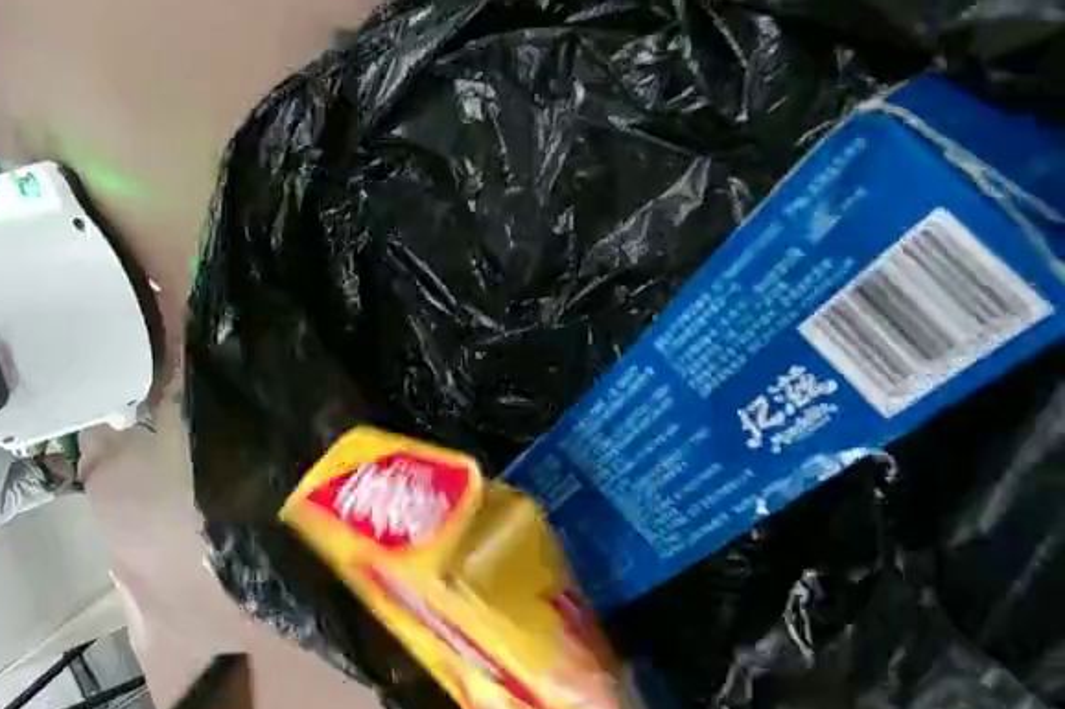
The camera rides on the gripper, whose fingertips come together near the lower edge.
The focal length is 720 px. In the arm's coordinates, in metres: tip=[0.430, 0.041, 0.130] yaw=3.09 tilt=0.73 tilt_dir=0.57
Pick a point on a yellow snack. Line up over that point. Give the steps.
Yellow snack: at (448, 553)
Where the gripper would land: (606, 511)
Offset right in the image ~ -0.030 m
Offset up in the image ~ -0.007 m
Image right, in the arm's axes = (cos(yaw), sin(yaw)) = (cos(3.09), sin(3.09)) = (-0.999, 0.052)
Image up, in the arm's axes = (-sin(yaw), cos(yaw)) = (-0.052, -0.999)
Move = offset right * image right + offset up * image up = -0.030 * (-0.999, 0.052) + (-0.007) * (-0.052, -0.999) = (0.030, 0.005) m
Target = tip + move = (0.430, 0.041) + (0.030, 0.005) = (0.460, 0.046) m
Length of the move = sqrt(0.030**2 + 0.005**2) = 0.030 m
Already lined up (within 0.02 m)? 0.030 >= 0.02, so no
